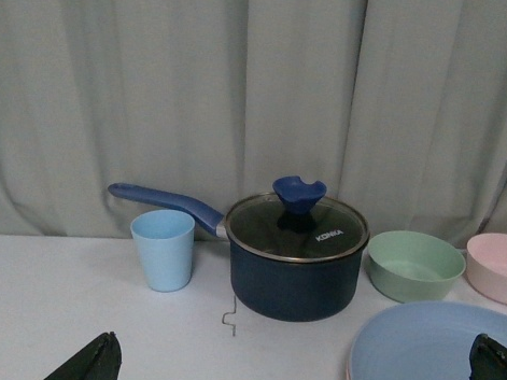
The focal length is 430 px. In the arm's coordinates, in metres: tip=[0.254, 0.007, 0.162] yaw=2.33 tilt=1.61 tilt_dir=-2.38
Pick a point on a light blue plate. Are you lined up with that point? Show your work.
Light blue plate: pixel (409, 368)
Spot straight below the gripper: below the image
Error right in the image ≈ 0.161 m
Error up in the image ≈ 0.241 m
Image right, in the arm's axes = (cos(yaw), sin(yaw)) = (cos(2.33), sin(2.33)) = (-0.688, 0.725)
Image up, in the arm's axes = (-sin(yaw), cos(yaw)) = (-0.725, -0.688)
Move = error right * image right + error up * image up = 0.161 * (-0.688, 0.725) + 0.241 * (-0.725, -0.688) = (-0.285, -0.049) m
Goal = tip + move = (0.254, 0.007) + (-0.285, -0.049) = (-0.031, -0.042) m
Length of the move = sqrt((-0.285)^2 + (-0.049)^2) = 0.289 m
Lined up (within 0.02 m)? 0.289 >= 0.02, so no
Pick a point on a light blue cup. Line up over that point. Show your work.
Light blue cup: pixel (155, 248)
Spot straight below the gripper: below the image
Error right in the image ≈ -0.109 m
Error up in the image ≈ 0.360 m
Image right, in the arm's axes = (cos(yaw), sin(yaw)) = (cos(2.33), sin(2.33)) = (-0.688, 0.725)
Image up, in the arm's axes = (-sin(yaw), cos(yaw)) = (-0.725, -0.688)
Move = error right * image right + error up * image up = -0.109 * (-0.688, 0.725) + 0.360 * (-0.725, -0.688) = (-0.186, -0.327) m
Goal = tip + move = (0.254, 0.007) + (-0.186, -0.327) = (0.068, -0.320) m
Length of the move = sqrt((-0.186)^2 + (-0.327)^2) = 0.376 m
Lined up to begin with (within 0.02 m)? 0.376 >= 0.02, so no
